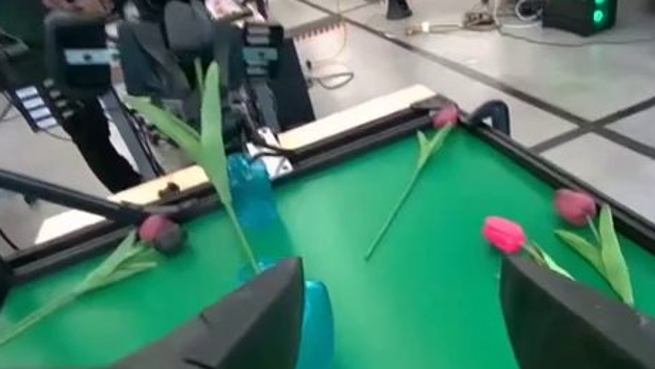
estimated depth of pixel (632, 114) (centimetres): 215.5
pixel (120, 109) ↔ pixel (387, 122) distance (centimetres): 145.2
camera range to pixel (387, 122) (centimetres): 79.0
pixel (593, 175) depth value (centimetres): 185.2
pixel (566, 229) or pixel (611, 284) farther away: pixel (566, 229)
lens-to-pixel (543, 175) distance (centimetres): 57.1
